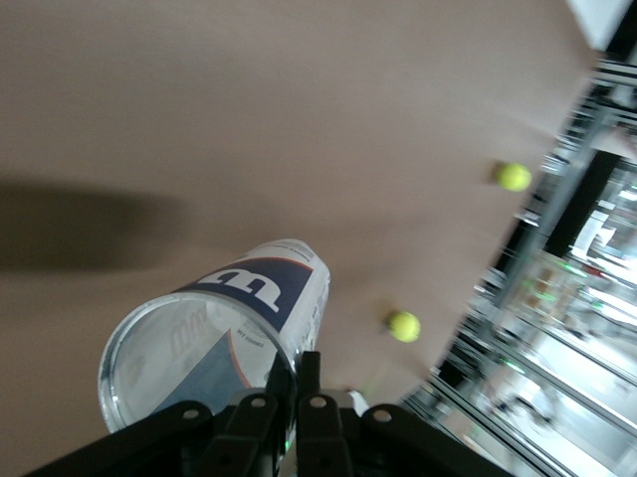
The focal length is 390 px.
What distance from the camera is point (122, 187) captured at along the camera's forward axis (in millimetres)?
331

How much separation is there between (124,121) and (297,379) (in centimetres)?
26.7

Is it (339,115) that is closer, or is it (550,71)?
(339,115)

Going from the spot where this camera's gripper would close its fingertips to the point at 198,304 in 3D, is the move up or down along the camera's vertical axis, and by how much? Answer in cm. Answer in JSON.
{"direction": "up", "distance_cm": 3.2}

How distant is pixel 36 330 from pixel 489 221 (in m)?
1.067

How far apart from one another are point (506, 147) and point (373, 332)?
0.543 metres

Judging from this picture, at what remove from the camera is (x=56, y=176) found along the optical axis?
0.955 ft

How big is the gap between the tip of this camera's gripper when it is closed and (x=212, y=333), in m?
0.054

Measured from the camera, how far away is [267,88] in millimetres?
384

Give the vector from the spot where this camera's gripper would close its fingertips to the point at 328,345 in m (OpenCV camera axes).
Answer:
(0.025, 0.138, 0.588)

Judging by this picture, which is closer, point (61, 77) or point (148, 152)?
point (61, 77)

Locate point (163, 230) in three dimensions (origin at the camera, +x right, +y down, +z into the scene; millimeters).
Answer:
(-155, -13, 378)

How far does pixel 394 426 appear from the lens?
10.6 centimetres

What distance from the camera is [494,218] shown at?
3.662ft

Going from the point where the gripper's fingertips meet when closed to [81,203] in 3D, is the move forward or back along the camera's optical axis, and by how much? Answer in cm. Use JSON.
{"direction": "forward", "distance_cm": 14.9}

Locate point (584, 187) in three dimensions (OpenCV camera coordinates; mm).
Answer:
(1175, -248, 1707)

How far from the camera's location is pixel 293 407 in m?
0.141

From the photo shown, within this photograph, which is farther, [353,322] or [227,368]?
[353,322]

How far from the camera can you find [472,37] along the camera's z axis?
59.4 centimetres

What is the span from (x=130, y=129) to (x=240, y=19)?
0.134 m

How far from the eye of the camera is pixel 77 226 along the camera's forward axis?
1.046 ft

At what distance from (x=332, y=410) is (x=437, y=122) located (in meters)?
0.613

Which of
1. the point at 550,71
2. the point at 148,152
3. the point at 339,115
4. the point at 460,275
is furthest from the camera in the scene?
the point at 460,275

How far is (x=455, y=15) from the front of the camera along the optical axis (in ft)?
1.765

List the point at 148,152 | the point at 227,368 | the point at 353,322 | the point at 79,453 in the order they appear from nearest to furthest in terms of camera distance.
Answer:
1. the point at 79,453
2. the point at 227,368
3. the point at 148,152
4. the point at 353,322

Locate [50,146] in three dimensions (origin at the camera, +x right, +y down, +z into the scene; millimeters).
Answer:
(-199, -71, 280)

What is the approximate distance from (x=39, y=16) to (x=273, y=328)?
26.0 cm
